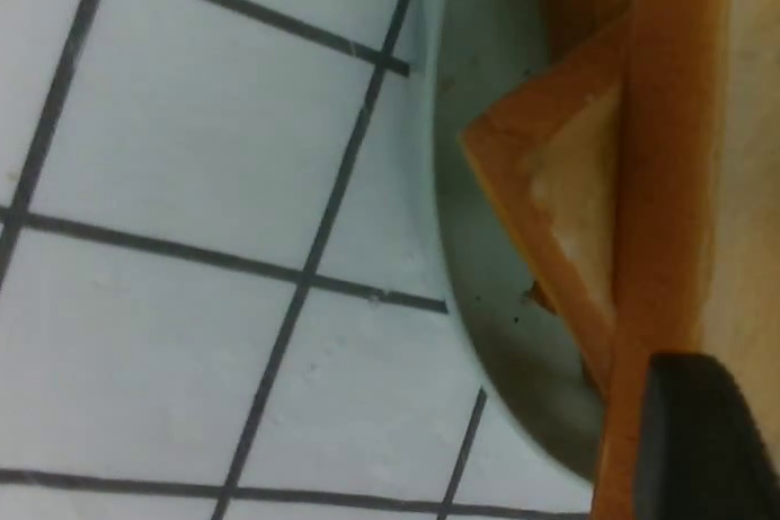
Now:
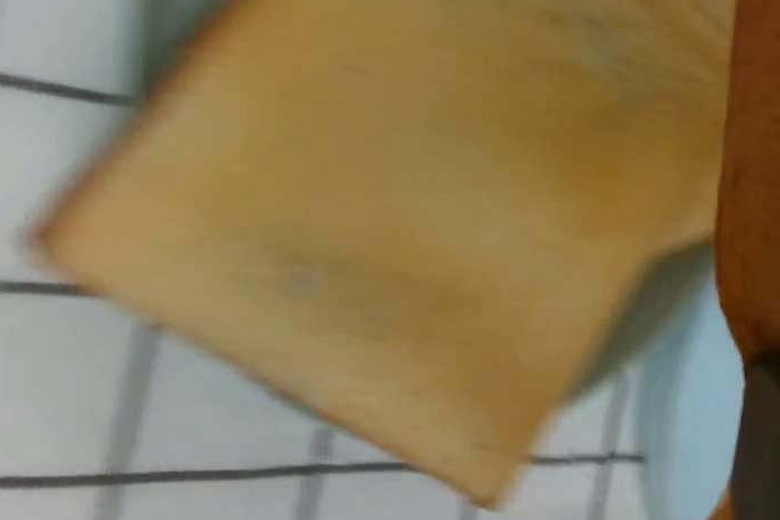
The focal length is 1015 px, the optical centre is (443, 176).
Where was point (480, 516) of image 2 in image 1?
out of view
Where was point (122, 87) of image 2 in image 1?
hidden
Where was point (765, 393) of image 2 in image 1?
on the gripper
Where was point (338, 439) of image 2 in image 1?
hidden
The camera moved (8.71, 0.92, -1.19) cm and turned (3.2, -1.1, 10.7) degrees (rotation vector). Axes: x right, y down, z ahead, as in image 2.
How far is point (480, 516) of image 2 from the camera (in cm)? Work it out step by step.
Same point in image 1: out of view, so can't triangulate
Depth by eye ~ 28.0 cm
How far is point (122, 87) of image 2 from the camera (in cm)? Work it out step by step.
Same point in image 1: hidden, so can't triangulate
Depth by eye ~ 21.4 cm
